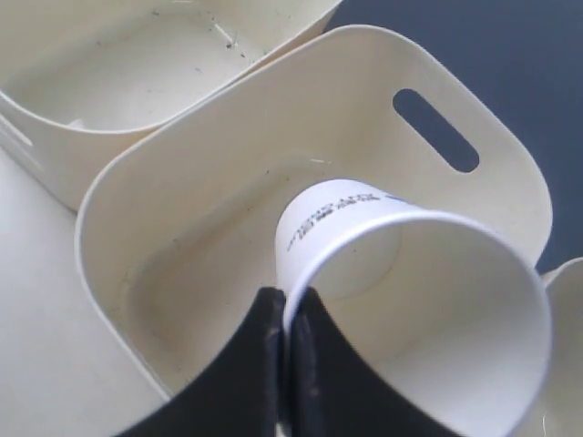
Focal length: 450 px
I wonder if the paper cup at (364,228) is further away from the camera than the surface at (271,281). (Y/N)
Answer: N.
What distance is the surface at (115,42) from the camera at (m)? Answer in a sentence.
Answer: It's roughly 0.392 m from the lens.
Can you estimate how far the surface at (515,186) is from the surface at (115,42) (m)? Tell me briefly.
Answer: About 0.336 m.
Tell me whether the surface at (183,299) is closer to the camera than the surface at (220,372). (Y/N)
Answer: N.
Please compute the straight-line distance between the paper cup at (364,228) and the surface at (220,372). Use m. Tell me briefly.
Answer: Close to 0.048 m.
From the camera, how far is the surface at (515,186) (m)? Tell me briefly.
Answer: Around 0.282 m.
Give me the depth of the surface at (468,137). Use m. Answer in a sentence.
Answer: I'd say 0.297 m.
